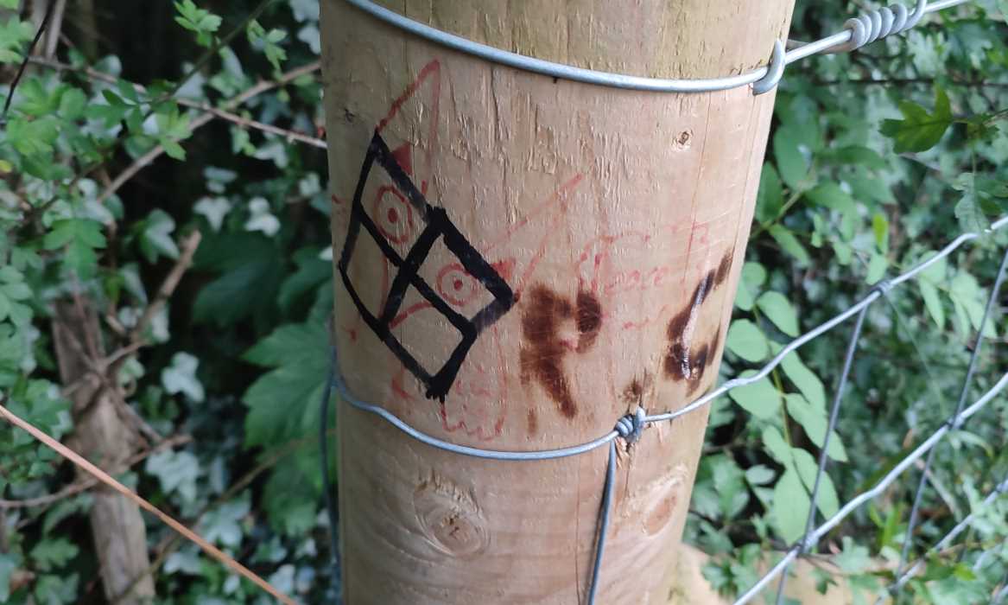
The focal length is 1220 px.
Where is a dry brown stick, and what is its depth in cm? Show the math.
Pixel: (188, 103)
Edge pixels: (31, 59), (326, 145)
Span in the image = sqrt((326 - 31)**2 + (145 - 59)**2) = 307 px
True span ~ 13.6 cm
Depth = focal length * true span / span in the image = 1220 * 13.6 / 307 = 54.0 cm
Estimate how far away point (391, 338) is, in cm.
33.2
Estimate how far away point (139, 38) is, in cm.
62.4
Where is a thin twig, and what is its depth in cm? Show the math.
Pixel: (203, 122)
Edge pixels: (98, 197), (318, 61)
Span in the image = sqrt((318 - 98)**2 + (197 - 61)**2) = 259 px
True span ~ 12.0 cm
Depth = focal length * true span / span in the image = 1220 * 12.0 / 259 = 56.5 cm
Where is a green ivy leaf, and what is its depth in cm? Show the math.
Pixel: (287, 382)
Edge pixels: (264, 443), (308, 322)
Span in the image = sqrt((308 - 264)**2 + (443 - 322)**2) = 129 px
True span ~ 6.1 cm
Depth = focal length * true span / span in the image = 1220 * 6.1 / 129 = 57.7 cm
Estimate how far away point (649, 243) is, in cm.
31.8
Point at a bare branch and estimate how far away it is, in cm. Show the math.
Pixel: (165, 288)
Edge pixels: (116, 356), (199, 233)
Span in the image = sqrt((199 - 116)**2 + (356 - 233)**2) = 148 px
True span ~ 7.6 cm
Depth = focal length * true span / span in the image = 1220 * 7.6 / 148 = 62.6 cm
